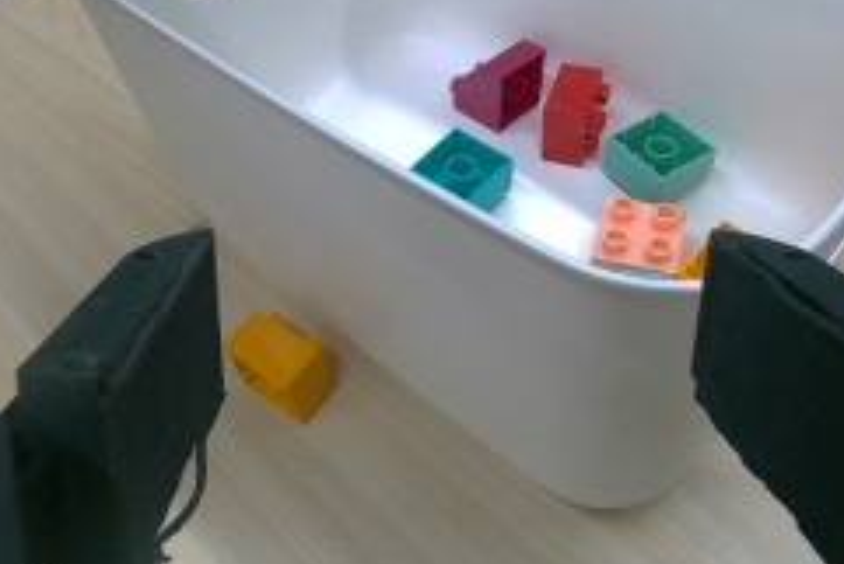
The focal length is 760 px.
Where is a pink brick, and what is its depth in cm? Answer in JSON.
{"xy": [639, 232], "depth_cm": 29.2}
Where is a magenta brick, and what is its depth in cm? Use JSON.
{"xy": [502, 82], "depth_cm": 33.7}
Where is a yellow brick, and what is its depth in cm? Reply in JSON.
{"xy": [278, 366], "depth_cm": 26.8}
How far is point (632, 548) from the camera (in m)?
0.24
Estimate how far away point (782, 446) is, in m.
0.07
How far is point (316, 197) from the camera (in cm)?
20.6
